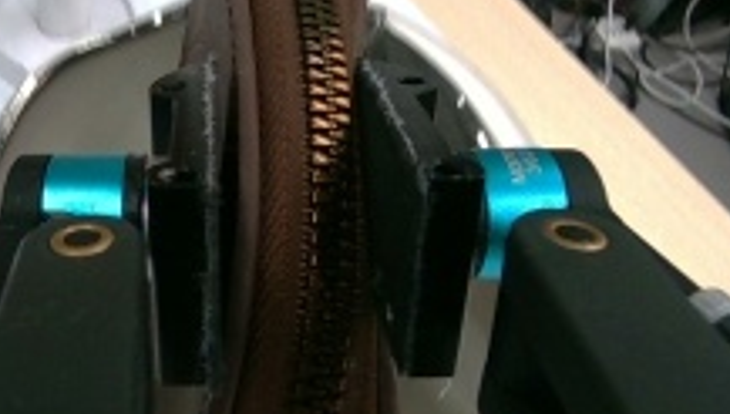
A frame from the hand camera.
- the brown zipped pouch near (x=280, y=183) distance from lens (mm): 99
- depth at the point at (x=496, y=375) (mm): 85
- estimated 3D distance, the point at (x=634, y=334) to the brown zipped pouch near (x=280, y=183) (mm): 49
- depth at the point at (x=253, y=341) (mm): 97
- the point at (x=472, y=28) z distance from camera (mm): 348
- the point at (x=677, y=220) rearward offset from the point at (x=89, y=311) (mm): 253
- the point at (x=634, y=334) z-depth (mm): 67
